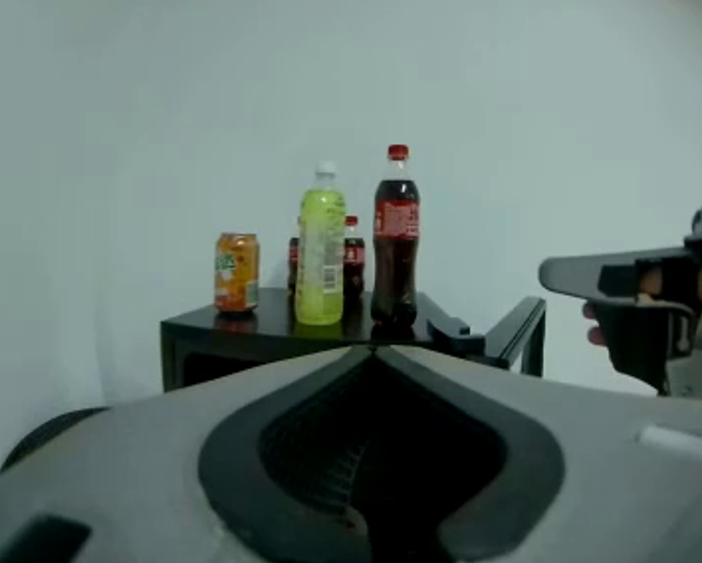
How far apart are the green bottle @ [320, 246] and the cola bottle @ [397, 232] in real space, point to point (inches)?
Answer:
about 4.0 inches
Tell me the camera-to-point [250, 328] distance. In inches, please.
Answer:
about 14.9 inches
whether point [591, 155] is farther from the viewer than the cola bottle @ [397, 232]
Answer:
yes
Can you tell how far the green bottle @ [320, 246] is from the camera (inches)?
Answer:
about 15.3 inches
